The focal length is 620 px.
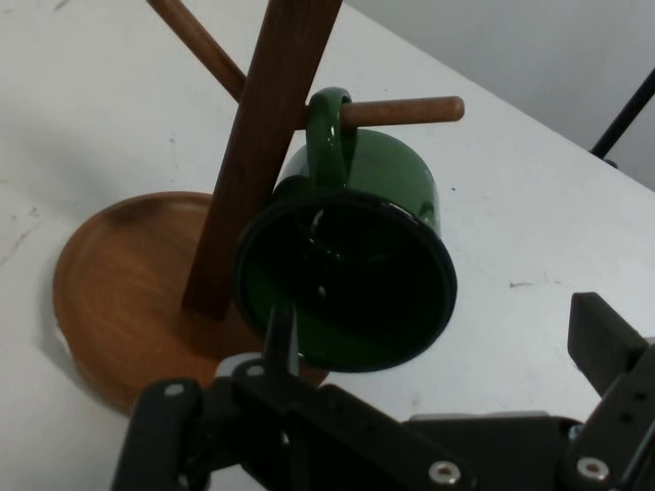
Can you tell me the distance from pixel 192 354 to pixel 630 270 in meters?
0.40

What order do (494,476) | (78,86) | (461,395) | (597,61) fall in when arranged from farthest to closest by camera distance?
(597,61) > (78,86) > (461,395) > (494,476)

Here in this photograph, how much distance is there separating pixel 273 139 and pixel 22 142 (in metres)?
0.21

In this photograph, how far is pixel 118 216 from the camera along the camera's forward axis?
0.33 m

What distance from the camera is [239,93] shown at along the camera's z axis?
24.1 centimetres

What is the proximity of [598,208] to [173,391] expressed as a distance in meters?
0.54

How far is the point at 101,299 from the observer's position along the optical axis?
0.979 ft

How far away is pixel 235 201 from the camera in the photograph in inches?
10.23

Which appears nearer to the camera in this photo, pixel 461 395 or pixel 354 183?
pixel 354 183

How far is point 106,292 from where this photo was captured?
0.30 metres

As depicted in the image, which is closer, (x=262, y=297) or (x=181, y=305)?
(x=262, y=297)

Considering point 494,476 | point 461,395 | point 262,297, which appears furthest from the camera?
point 461,395

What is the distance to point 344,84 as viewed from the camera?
0.57 m

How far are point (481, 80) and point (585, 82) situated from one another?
0.498ft

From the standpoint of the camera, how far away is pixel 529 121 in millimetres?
664

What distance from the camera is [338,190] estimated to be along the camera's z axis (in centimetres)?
22.6

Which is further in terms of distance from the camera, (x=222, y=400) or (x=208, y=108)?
(x=208, y=108)

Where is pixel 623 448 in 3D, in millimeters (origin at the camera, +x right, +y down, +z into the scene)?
(47, 33, 99)

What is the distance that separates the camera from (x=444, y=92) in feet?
2.10

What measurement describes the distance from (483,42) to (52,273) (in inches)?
30.80

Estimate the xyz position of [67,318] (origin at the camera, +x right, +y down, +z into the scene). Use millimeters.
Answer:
(-119, 34, 283)

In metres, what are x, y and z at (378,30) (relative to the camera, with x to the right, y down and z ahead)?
(0.055, -0.237, 0.685)

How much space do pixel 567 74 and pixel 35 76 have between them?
769 mm
